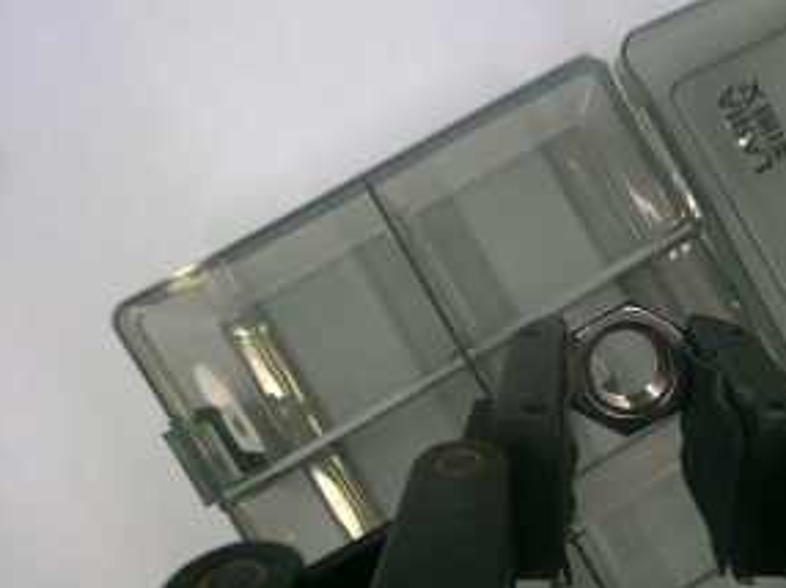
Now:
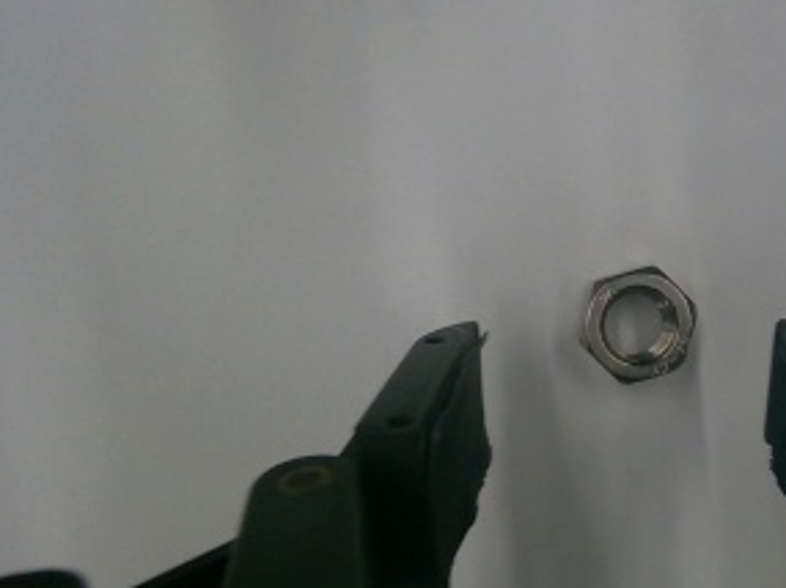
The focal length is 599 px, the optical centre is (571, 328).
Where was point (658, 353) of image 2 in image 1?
moved
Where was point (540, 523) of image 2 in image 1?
out of view
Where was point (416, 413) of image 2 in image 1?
on the gripper
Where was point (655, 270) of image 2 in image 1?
moved
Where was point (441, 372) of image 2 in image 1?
on the gripper
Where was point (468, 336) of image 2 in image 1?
on the gripper
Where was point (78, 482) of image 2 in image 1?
out of view
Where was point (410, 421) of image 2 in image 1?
on the gripper
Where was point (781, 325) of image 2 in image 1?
on the gripper
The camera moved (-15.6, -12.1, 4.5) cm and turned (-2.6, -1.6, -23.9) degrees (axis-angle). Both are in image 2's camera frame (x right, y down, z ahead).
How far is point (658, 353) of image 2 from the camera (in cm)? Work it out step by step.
Match in image 1: it moved, so can't triangulate
Depth ≈ 11.2 cm
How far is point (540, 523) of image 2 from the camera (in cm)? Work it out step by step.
Match in image 1: out of view, so can't triangulate
Depth ≈ 12.3 cm
